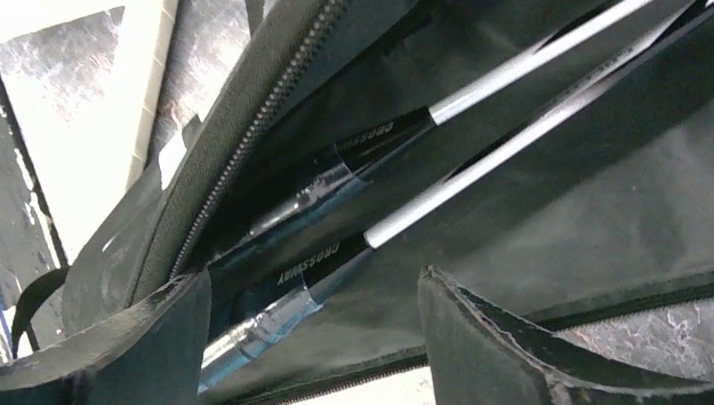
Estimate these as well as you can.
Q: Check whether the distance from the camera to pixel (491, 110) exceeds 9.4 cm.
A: yes
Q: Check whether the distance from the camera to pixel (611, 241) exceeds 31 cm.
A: no
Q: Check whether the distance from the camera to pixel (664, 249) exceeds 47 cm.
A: no
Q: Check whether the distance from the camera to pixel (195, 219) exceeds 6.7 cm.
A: yes
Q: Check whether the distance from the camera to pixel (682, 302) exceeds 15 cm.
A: yes
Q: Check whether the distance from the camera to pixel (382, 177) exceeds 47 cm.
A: no
